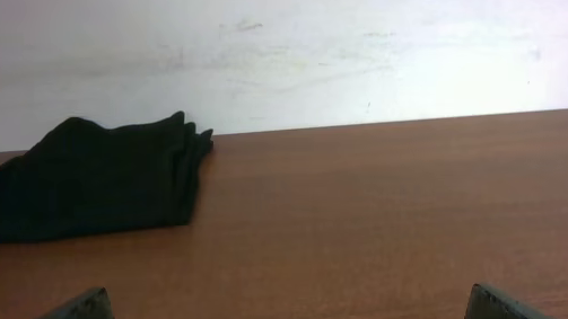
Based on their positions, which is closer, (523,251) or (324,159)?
(523,251)

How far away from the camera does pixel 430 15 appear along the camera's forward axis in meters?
0.551

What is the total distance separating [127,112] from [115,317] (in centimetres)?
39.4

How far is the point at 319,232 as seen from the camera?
387 millimetres

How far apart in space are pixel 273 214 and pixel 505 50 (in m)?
0.458

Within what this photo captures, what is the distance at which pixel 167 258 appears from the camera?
37.2 cm

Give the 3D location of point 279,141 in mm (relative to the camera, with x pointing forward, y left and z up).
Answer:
(592, 7, 28)

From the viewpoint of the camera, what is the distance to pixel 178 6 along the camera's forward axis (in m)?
0.545

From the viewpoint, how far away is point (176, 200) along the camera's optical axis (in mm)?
430

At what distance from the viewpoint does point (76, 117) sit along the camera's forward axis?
61.0 cm

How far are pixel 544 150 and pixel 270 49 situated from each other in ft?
1.383

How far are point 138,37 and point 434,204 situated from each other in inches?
18.94

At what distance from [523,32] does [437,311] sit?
48.9cm

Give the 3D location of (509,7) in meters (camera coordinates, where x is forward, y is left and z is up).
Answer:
(0.545, -0.338, 0.228)

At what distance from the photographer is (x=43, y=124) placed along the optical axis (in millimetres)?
630

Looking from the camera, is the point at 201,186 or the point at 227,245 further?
the point at 201,186

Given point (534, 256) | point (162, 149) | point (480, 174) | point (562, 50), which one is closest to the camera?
point (534, 256)

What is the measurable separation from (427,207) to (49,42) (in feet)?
1.934

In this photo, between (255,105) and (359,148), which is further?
(255,105)

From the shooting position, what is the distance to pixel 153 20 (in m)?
0.554

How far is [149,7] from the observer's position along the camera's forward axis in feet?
1.791

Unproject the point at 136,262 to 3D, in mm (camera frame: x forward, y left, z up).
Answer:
(371, 150, -105)

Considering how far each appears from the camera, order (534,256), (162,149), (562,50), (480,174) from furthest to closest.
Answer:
(562,50) → (162,149) → (480,174) → (534,256)
